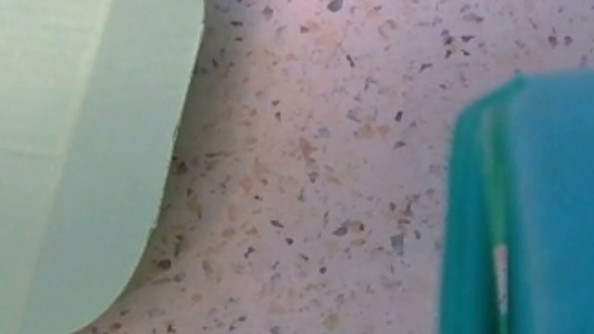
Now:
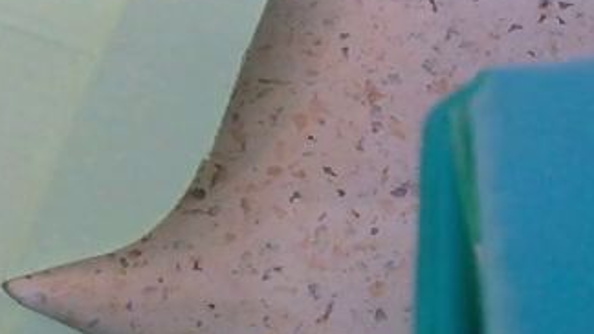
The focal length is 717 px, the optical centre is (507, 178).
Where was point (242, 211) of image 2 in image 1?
[205, 273]
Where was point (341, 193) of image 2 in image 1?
[290, 241]
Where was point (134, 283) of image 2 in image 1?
out of view
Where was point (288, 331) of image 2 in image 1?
out of view
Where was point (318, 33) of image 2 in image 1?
[252, 105]
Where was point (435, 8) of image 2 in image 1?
[352, 63]
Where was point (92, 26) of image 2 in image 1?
[59, 135]
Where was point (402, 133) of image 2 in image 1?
[337, 178]
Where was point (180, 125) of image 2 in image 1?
[143, 207]
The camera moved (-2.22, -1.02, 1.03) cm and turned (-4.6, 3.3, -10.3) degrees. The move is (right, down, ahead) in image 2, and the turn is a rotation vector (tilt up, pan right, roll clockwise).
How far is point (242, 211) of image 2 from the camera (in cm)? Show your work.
Same point in image 1: (205, 273)
Lens distortion: small
Corrected for the turn = (205, 273) rotated by (4.6, -3.3, 10.3) degrees = (149, 157)
Disparity in x = 149 - 242 = -93 px
Pixels from centre = 149 - 507 = -358 px
Depth = (focal length · move right - pixels from centre · move ahead) / disparity = (717 · (-2.22) - (-358) · 1.03) / (-93) = (-1591.74 - (-368.74)) / (-93) = -1223 / (-93) = 13.2 cm
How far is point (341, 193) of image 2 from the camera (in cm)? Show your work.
Same point in image 1: (290, 241)
Lens distortion: small
Corrected for the turn = (290, 241) rotated by (4.6, -3.3, 10.3) degrees = (242, 140)
Disparity in x = 242 - 341 = -99 px
Pixels from centre = 242 - 507 = -265 px
Depth = (focal length · move right - pixels from centre · move ahead) / disparity = (717 · (-2.22) - (-265) · 1.03) / (-99) = (-1591.74 - (-272.95)) / (-99) = -1318.79 / (-99) = 13.3 cm
